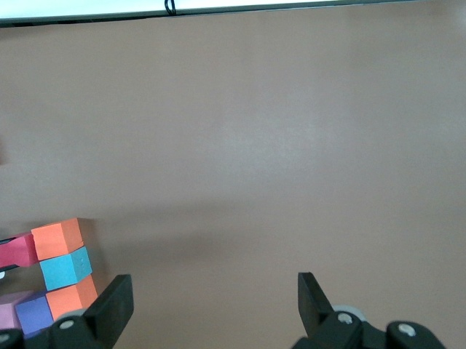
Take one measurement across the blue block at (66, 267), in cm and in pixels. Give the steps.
Actual size ≈ 5.9 cm
Opposite edges: (62, 255), (72, 284)
Size in pixels = √((72 − 62)² + (284 − 255)²) = 31 px
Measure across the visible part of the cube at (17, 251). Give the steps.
Actual size ≈ 5.8 cm
Opposite edges: (16, 235), (19, 265)
Size in pixels = √((19 − 16)² + (265 − 235)²) = 30 px
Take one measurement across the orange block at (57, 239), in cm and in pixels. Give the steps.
Actual size ≈ 6.1 cm
Opposite edges: (54, 223), (61, 254)
Size in pixels = √((61 − 54)² + (254 − 223)²) = 32 px
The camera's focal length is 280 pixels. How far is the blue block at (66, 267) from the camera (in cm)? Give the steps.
Distance from the camera = focal length × actual size ÷ size in pixels = 280 × 5.9 ÷ 31 = 53.3 cm
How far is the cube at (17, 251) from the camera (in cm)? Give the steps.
Distance from the camera = focal length × actual size ÷ size in pixels = 280 × 5.8 ÷ 30 = 54.1 cm
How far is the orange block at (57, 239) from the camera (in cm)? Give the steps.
Distance from the camera = focal length × actual size ÷ size in pixels = 280 × 6.1 ÷ 32 = 53.4 cm
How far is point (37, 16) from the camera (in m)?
0.576
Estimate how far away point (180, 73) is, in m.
0.591
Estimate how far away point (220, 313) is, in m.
0.603
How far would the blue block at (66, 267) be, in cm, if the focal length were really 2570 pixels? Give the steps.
Distance from the camera = focal length × actual size ÷ size in pixels = 2570 × 5.9 ÷ 31 = 489.1 cm
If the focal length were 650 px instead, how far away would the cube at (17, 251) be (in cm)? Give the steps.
Distance from the camera = focal length × actual size ÷ size in pixels = 650 × 5.8 ÷ 30 = 125.7 cm
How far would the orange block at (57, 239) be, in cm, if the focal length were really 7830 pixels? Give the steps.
Distance from the camera = focal length × actual size ÷ size in pixels = 7830 × 6.1 ÷ 32 = 1492.6 cm
